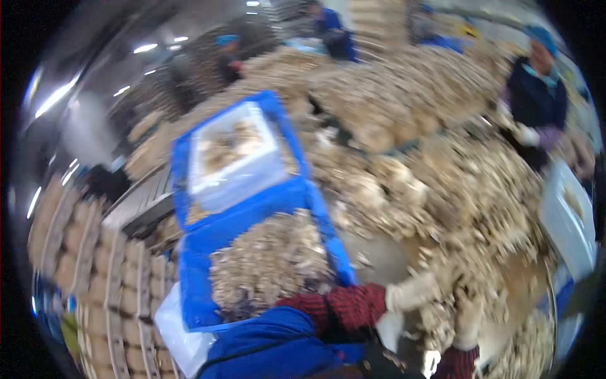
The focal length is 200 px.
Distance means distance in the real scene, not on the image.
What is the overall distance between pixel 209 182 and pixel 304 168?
34.2 cm

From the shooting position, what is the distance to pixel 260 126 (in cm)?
64.4

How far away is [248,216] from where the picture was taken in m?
0.75

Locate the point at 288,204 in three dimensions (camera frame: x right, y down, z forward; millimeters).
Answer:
(-88, 22, 767)

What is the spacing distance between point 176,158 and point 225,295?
0.82 metres

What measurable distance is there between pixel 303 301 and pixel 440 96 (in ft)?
2.67

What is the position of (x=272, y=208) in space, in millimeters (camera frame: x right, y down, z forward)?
(-151, 38, 760)

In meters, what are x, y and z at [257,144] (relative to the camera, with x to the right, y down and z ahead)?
(-0.172, -0.176, 0.601)

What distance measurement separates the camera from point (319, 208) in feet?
1.99

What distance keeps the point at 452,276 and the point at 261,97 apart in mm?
916

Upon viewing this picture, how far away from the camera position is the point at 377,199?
62.1 centimetres

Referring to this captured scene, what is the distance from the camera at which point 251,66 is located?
1317mm

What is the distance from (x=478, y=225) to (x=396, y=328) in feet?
1.51

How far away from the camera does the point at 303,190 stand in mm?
663

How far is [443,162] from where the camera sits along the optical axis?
0.63 meters

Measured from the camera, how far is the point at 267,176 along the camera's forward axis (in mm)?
596

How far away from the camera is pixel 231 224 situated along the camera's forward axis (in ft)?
2.41
